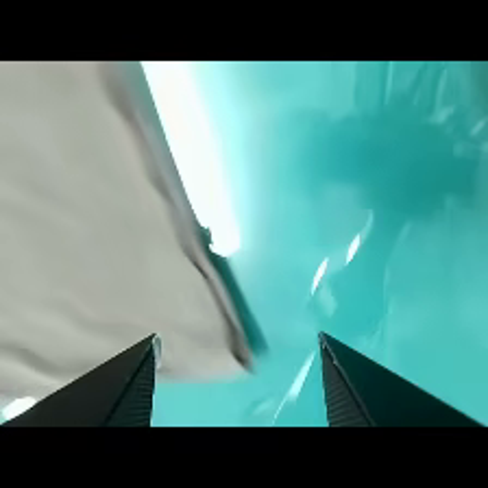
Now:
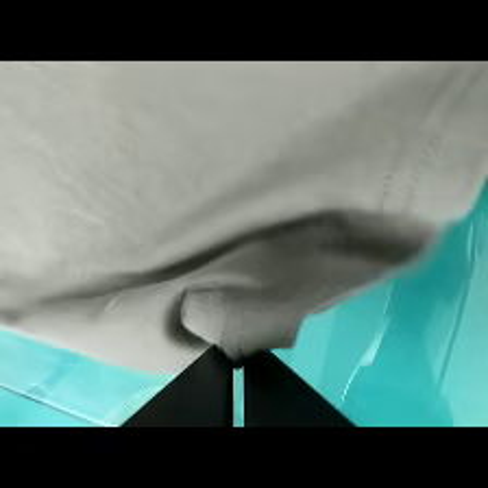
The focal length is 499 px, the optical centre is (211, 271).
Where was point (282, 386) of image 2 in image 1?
on the gripper
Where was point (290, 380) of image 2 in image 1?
on the gripper
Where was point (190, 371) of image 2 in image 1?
on the gripper
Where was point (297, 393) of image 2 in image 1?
on the gripper
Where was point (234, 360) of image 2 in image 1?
on the gripper
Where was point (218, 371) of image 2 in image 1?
on the gripper
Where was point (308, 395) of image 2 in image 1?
on the gripper
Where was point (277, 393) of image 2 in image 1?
on the gripper
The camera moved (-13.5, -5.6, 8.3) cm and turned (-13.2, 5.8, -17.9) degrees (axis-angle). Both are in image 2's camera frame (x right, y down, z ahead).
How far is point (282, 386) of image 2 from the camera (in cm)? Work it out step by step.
Match in image 1: it moves with the camera, so can't triangulate
Depth ≈ 12.3 cm
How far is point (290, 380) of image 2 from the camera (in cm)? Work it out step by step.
Match in image 1: it moves with the camera, so can't triangulate
Depth ≈ 12.7 cm
